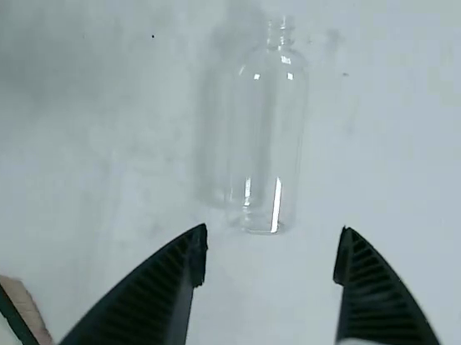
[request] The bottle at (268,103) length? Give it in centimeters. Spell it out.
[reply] Twelve centimetres.
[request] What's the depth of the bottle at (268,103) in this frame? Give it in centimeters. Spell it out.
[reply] Twenty-one centimetres.
